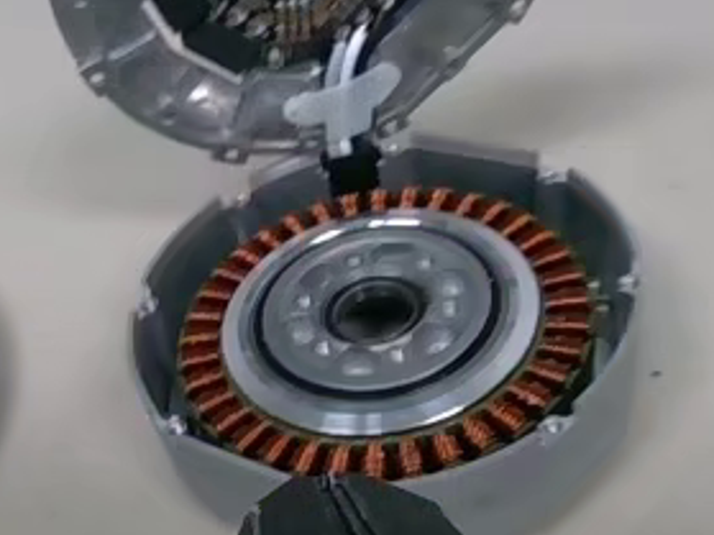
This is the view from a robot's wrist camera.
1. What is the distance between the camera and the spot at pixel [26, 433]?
0.216 m
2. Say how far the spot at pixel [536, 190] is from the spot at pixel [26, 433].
0.119 m
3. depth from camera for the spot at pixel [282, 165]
0.223 m
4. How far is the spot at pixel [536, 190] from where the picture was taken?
0.211 m
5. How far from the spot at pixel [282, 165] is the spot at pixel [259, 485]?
0.081 m
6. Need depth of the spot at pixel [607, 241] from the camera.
0.195 m
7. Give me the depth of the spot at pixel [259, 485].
0.167 m
